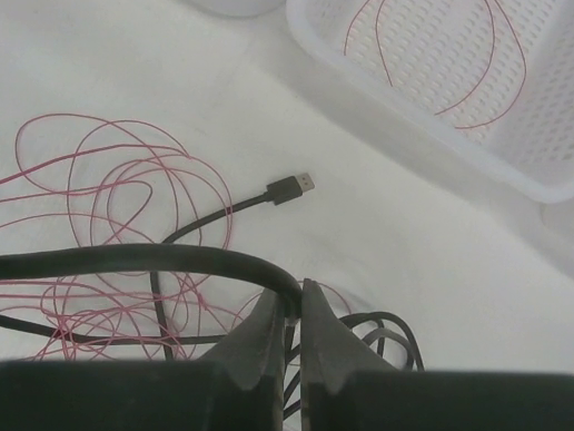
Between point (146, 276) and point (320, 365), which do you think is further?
point (146, 276)

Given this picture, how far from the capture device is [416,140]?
1.379 feet

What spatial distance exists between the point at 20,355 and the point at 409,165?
381 millimetres

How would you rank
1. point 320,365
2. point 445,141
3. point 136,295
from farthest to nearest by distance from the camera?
point 136,295
point 445,141
point 320,365

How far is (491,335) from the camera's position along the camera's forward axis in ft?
1.354

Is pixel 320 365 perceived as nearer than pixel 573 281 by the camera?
Yes

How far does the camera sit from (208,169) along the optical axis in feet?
1.281

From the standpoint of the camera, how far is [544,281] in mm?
426

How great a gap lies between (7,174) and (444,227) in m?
0.392

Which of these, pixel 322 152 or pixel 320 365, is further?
pixel 322 152

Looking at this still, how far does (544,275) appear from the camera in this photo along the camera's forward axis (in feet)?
1.401

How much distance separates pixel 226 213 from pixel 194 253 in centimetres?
27.9

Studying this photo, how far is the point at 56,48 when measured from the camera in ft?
1.253

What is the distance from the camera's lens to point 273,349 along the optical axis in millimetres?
86

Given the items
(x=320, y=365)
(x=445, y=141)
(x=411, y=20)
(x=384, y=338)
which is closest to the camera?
(x=320, y=365)

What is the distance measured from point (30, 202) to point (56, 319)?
0.100 m

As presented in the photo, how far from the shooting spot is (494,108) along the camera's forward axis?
0.434 m

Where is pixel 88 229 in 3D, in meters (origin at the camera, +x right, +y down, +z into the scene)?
(-0.168, 0.013, 0.369)

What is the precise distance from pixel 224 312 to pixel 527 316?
298mm

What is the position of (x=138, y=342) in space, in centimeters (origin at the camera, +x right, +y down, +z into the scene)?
(-12.7, 10.8, 36.6)

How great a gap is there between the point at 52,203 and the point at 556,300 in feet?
1.585

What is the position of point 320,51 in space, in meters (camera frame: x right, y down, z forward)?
(0.024, -0.113, 0.305)

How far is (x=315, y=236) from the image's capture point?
398 mm
